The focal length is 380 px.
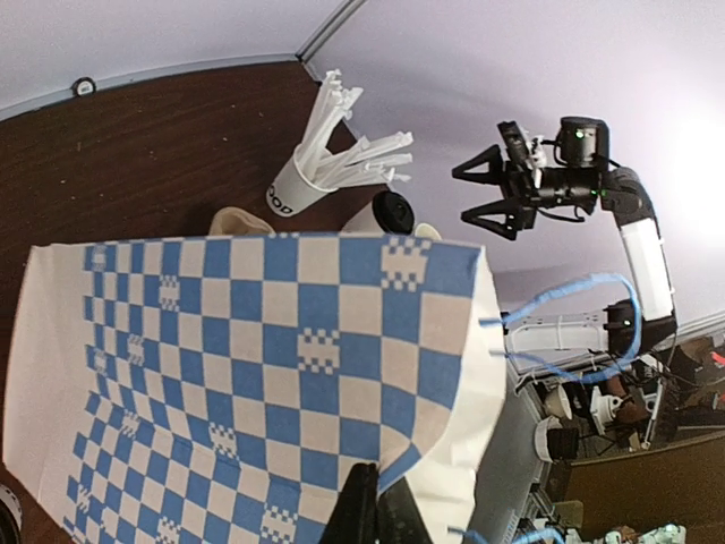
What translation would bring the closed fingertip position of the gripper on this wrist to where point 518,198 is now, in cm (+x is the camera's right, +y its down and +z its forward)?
(18.4, -16.0, 36.0)

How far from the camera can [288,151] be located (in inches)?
26.31

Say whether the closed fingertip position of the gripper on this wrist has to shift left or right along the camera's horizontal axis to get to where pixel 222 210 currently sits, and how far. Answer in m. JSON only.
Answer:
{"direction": "left", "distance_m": 0.205}

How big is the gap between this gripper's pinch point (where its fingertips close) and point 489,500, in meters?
0.800

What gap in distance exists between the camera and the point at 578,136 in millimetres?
424

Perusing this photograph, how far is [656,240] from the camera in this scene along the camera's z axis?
1.459ft

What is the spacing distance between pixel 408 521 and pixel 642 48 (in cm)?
80.9

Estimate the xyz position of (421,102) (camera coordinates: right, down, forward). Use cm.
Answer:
(10.8, -39.7, 77.1)

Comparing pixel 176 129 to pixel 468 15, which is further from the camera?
pixel 468 15

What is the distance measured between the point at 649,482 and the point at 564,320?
2.752 meters

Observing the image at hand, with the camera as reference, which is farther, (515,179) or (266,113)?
(266,113)

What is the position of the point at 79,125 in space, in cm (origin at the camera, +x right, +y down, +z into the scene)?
(-41.8, -22.6, 40.1)

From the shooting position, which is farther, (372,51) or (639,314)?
(372,51)

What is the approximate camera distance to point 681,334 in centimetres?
67.4

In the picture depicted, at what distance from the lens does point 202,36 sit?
53.8 cm

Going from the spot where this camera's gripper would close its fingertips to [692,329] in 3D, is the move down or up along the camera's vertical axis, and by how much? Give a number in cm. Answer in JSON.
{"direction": "down", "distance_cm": 5.1}

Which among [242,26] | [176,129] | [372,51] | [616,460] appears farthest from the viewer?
[616,460]

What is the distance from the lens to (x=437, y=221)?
2.926 ft

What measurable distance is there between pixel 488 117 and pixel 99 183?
0.713 meters

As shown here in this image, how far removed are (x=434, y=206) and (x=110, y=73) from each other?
2.394 ft

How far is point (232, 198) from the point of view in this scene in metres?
0.554

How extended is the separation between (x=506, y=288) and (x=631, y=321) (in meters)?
0.375

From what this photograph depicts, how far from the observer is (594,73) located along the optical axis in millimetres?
565

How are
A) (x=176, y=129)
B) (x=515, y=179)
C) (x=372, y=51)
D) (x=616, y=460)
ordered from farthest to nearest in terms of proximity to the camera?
(x=616, y=460), (x=372, y=51), (x=176, y=129), (x=515, y=179)

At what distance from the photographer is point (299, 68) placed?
0.781 meters

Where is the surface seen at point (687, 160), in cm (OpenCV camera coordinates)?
(60.8, -23.8, 53.8)

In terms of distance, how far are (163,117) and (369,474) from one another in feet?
2.029
